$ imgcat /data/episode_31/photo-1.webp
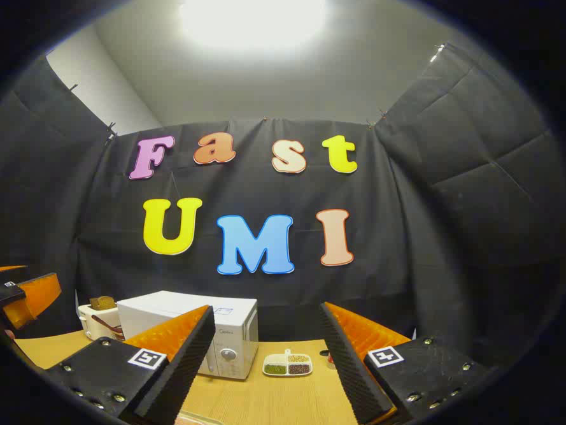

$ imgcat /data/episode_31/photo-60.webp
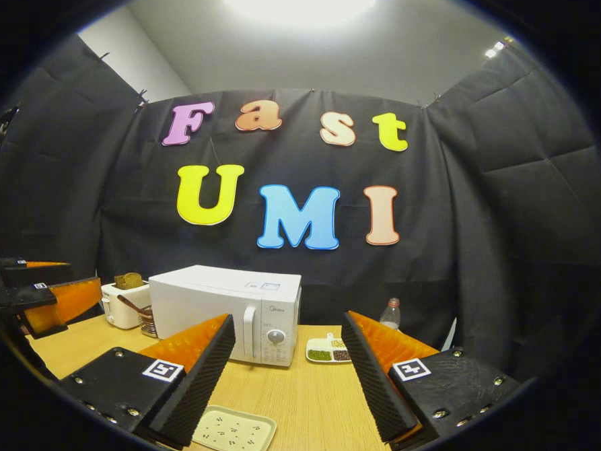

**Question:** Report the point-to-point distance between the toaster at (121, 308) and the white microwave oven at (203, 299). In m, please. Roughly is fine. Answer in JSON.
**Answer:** {"answer_m": 0.33}

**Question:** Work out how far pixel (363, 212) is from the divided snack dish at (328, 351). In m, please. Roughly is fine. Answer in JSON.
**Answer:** {"answer_m": 0.63}

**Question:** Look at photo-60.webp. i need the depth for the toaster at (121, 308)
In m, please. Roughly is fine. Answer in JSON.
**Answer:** {"answer_m": 0.44}

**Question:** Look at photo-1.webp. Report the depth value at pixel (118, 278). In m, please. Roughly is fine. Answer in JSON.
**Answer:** {"answer_m": 0.75}

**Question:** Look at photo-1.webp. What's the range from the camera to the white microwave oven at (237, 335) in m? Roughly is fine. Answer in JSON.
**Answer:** {"answer_m": 0.39}

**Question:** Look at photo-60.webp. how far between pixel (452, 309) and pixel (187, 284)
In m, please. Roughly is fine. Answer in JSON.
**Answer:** {"answer_m": 1.08}

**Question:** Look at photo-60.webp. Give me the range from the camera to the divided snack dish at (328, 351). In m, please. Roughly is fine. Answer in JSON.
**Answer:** {"answer_m": 0.53}

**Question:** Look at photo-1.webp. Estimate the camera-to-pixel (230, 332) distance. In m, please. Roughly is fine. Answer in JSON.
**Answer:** {"answer_m": 0.39}

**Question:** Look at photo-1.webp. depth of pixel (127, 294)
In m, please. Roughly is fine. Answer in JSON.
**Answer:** {"answer_m": 0.74}

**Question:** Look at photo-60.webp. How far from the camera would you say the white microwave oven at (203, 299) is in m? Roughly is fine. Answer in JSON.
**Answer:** {"answer_m": 0.44}

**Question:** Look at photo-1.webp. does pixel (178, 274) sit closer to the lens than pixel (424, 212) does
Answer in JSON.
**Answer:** {"answer": false}

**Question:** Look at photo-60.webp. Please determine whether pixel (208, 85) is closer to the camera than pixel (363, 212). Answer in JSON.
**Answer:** {"answer": false}

